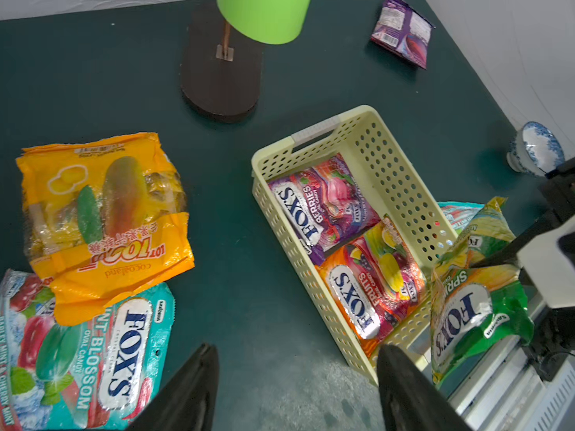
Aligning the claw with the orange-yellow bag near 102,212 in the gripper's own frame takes 202 millimetres to the left and 34 millimetres down.
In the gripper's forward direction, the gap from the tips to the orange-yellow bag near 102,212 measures 179 millimetres.
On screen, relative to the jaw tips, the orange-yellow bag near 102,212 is higher.
